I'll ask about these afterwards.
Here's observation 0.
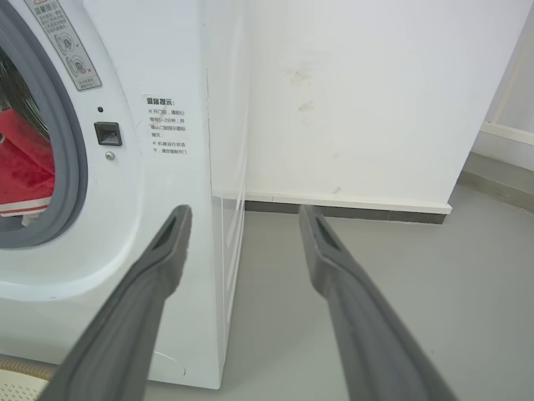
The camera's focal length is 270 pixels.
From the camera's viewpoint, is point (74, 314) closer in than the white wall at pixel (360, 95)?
yep
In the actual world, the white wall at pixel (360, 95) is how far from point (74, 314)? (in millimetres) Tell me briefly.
~798 mm
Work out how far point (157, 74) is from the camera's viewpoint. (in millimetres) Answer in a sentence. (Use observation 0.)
It's roughly 195 mm from the lens.
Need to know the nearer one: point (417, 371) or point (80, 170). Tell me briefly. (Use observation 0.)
Point (417, 371).
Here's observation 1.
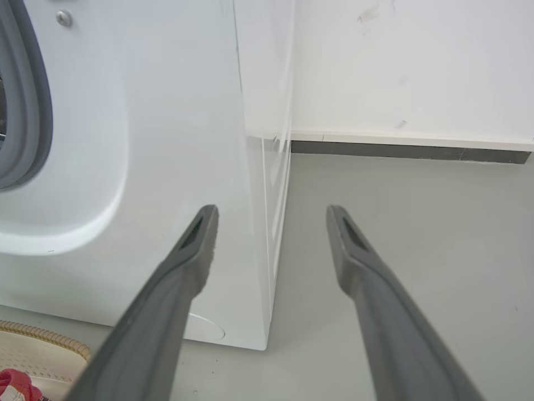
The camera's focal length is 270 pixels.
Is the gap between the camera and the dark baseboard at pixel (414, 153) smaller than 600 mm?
nope
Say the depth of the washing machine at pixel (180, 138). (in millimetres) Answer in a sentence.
I'd estimate 170 mm.
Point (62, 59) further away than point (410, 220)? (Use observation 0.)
nope
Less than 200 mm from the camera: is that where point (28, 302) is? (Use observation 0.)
nope
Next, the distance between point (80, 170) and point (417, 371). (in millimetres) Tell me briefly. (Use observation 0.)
311 mm
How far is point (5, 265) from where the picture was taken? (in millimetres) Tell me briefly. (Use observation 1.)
343 mm.
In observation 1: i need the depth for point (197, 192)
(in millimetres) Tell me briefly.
199 mm, roughly.
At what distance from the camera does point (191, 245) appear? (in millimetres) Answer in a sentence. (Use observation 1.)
Its depth is about 89 mm.
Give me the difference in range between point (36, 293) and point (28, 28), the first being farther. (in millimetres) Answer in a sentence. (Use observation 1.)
Point (36, 293) sits 234 mm further back.
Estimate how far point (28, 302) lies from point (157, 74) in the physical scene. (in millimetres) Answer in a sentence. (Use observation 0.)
I'd say 388 mm.
